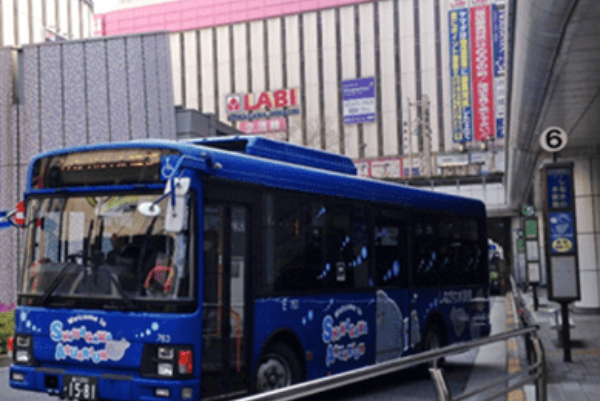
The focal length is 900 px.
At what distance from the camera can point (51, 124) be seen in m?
21.4

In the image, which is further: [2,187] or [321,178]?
[2,187]

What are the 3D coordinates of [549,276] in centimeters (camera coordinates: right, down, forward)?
(381, 117, 1415)

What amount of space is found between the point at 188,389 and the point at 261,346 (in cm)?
125

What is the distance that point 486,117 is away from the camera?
7374 centimetres

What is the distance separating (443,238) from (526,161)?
1272 cm

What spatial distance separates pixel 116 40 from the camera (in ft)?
71.2

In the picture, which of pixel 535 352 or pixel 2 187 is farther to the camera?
pixel 2 187

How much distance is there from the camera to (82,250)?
27.9 ft

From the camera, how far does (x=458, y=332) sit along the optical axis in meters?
14.3

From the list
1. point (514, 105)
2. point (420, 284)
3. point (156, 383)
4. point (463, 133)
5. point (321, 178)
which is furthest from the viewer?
point (463, 133)

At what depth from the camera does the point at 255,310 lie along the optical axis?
29.5ft

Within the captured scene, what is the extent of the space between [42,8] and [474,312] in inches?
2010

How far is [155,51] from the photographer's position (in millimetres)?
22069

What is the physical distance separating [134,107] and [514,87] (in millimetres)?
9840

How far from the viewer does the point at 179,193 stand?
25.9ft

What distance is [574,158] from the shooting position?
25.2m

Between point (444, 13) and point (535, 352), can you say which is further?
point (444, 13)

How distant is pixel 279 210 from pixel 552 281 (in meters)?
6.25

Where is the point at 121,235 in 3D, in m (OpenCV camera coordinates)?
(-1.67, 0.32, 8.34)

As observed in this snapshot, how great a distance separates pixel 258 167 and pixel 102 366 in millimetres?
2601

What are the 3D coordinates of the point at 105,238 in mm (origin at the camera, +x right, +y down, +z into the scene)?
(-1830, 356, 8397)

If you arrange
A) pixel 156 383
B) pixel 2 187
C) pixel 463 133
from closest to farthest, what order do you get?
pixel 156 383, pixel 2 187, pixel 463 133
